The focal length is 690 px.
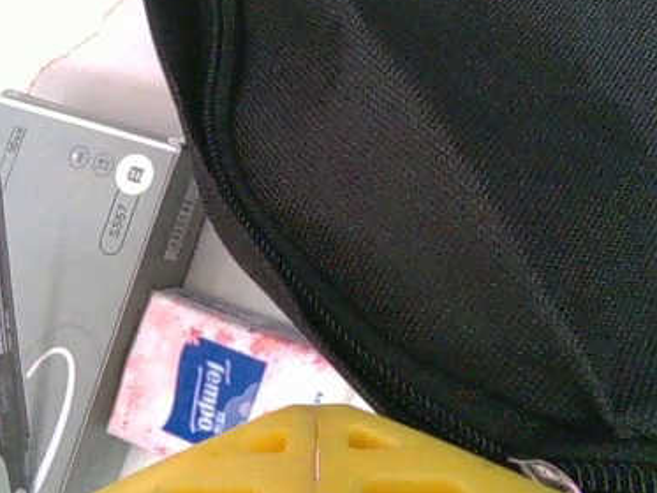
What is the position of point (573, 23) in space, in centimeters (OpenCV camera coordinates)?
(6.4, -5.8, 17.8)

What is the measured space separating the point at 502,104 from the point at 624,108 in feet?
0.10

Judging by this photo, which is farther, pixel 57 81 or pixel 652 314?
pixel 57 81

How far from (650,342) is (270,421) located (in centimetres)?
10.2

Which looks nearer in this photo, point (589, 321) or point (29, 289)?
point (589, 321)

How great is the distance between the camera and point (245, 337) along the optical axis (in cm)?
22.5

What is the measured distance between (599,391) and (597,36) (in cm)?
8.9

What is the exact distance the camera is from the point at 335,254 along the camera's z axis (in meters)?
0.17

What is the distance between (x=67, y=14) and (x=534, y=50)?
211 millimetres

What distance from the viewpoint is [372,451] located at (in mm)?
80

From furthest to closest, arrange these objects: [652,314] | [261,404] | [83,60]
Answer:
[83,60] > [261,404] > [652,314]

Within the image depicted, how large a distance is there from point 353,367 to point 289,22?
93 mm

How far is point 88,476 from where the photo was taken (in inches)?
9.31

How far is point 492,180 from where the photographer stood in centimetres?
16.5

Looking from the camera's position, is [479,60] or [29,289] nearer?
[479,60]

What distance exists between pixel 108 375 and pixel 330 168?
0.11 metres

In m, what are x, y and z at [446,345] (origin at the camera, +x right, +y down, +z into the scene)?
(0.027, 0.022, 0.162)

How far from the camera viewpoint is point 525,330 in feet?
0.52

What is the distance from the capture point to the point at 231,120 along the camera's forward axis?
183 millimetres

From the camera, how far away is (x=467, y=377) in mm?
160

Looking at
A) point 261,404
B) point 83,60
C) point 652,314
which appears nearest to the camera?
point 652,314

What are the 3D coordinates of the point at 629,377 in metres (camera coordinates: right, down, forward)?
(0.064, 0.028, 0.153)

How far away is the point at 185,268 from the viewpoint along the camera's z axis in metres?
0.26
